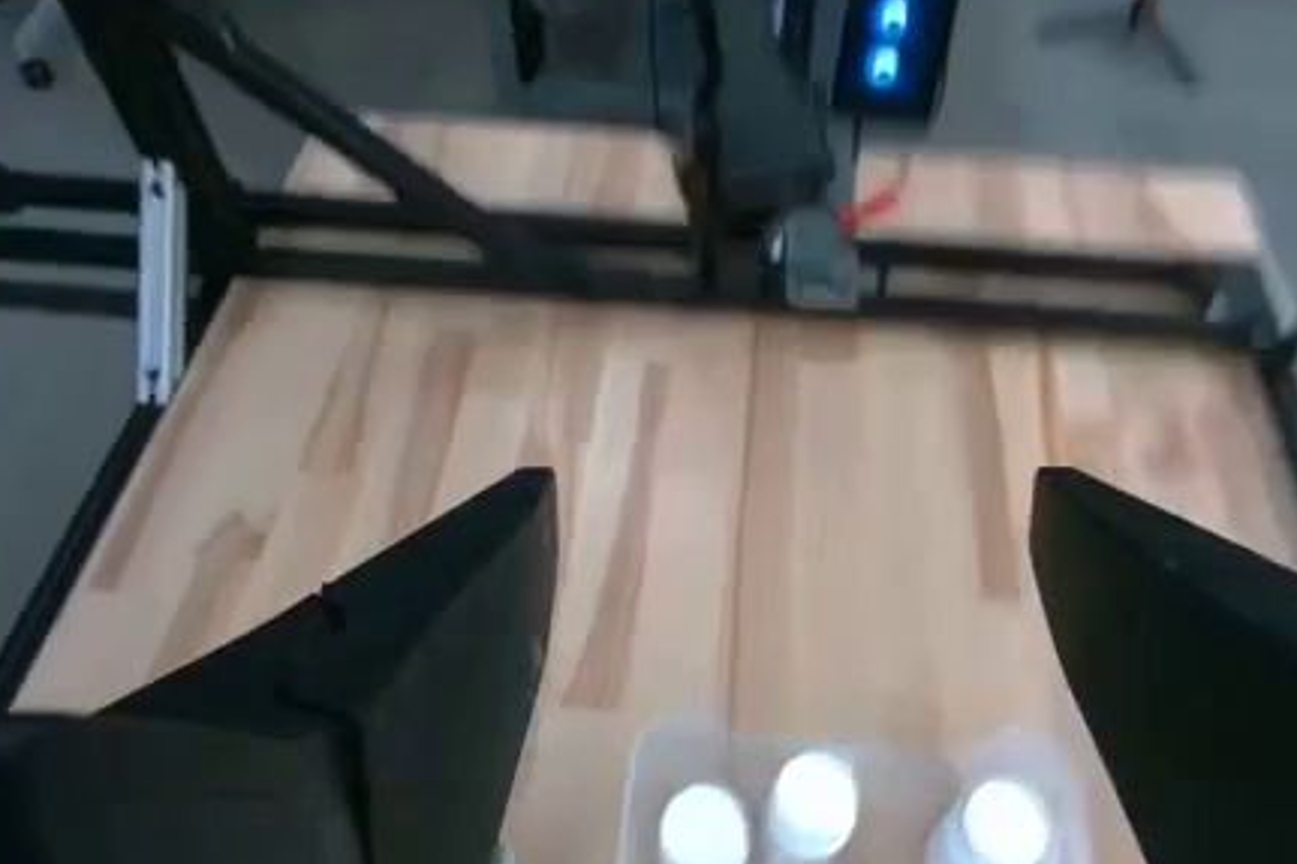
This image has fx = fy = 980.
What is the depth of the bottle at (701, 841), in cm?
41.7
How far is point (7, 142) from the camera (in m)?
2.04
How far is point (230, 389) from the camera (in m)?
0.64
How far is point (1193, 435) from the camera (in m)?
0.65
